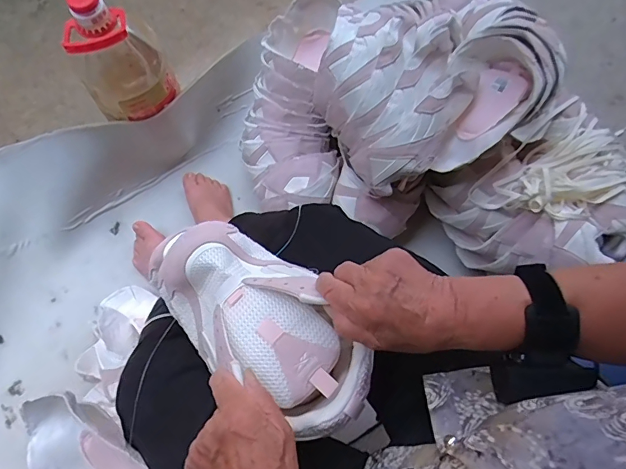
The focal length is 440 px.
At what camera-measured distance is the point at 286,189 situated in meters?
0.76

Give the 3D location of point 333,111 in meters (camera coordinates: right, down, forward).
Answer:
(0.033, -0.197, 0.700)

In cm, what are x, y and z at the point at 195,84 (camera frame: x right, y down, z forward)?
(-22.4, -28.6, 83.1)

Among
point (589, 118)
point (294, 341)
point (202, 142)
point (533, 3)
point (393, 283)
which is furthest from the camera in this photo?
point (533, 3)

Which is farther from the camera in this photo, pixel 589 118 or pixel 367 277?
pixel 589 118

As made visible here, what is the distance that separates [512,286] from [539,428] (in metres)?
0.10

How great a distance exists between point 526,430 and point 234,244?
0.954 ft

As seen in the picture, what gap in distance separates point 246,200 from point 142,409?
531 mm

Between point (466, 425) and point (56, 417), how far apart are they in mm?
441

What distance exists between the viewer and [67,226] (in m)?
0.83

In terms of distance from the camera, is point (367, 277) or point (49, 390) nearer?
point (367, 277)

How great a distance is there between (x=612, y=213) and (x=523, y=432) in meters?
0.60

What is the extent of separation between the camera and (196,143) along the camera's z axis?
0.91m

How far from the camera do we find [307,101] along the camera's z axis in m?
0.77

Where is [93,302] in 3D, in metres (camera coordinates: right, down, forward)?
(-0.415, 0.129, 0.825)

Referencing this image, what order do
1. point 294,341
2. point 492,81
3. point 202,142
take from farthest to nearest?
point 202,142
point 492,81
point 294,341

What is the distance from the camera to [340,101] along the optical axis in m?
0.68

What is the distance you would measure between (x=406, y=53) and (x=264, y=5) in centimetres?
62.1

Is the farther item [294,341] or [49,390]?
[49,390]

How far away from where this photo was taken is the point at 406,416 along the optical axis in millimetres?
453

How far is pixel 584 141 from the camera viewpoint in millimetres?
754

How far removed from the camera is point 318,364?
0.38m

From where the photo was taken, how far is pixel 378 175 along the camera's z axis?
674 mm
